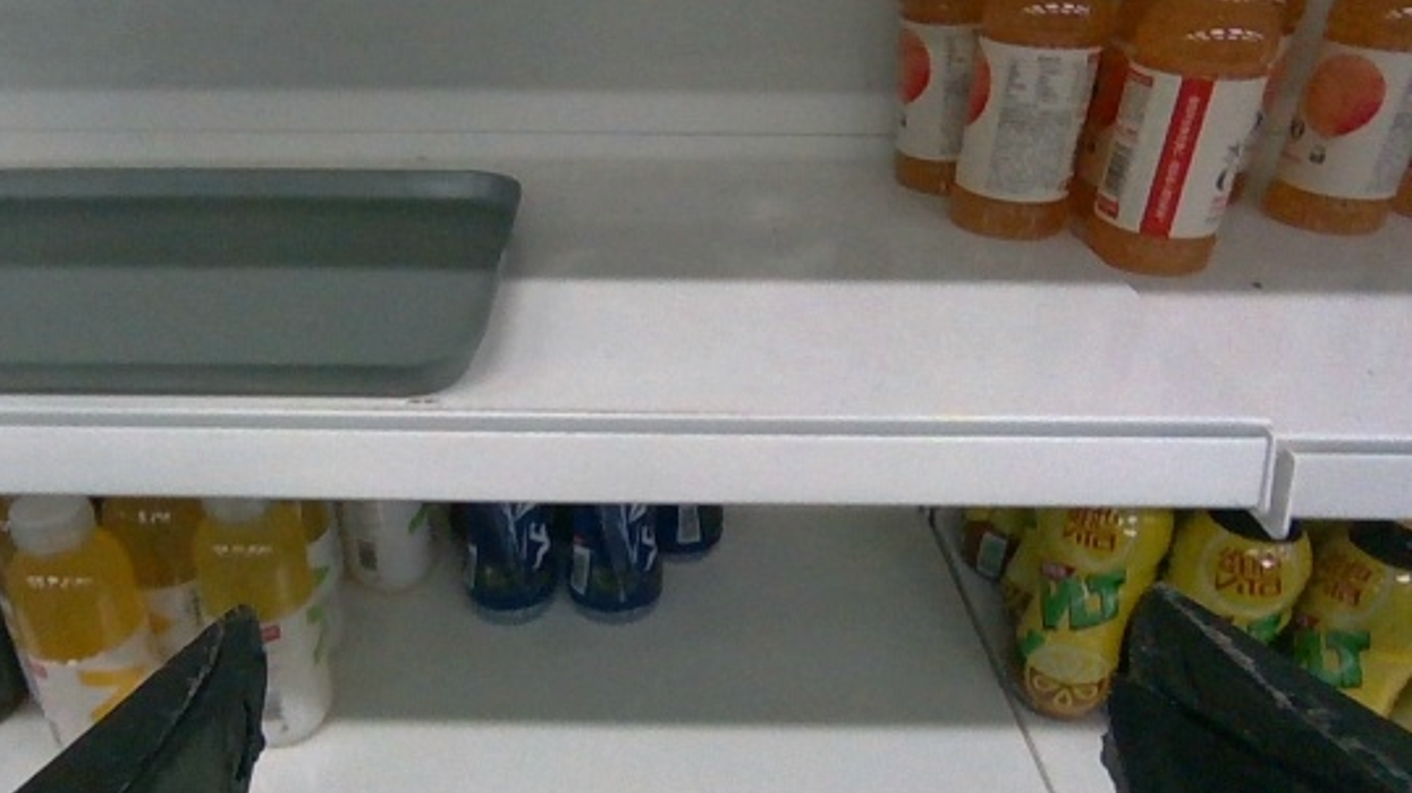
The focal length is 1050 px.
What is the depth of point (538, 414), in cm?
42.6
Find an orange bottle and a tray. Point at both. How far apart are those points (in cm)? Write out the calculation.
Orange bottle: pixel (1049, 19), depth ≈ 53.9 cm
Tray: pixel (402, 270), depth ≈ 53.8 cm
Offset across the image ≈ 35.7 cm
Depth offset = 53.9 - 53.8 = 0.1 cm
Distance = √(offset across the image² + depth offset²) = √(35.7² + 0.1²) = 35.7 cm
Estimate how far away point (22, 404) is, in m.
0.43
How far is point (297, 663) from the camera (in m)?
0.62
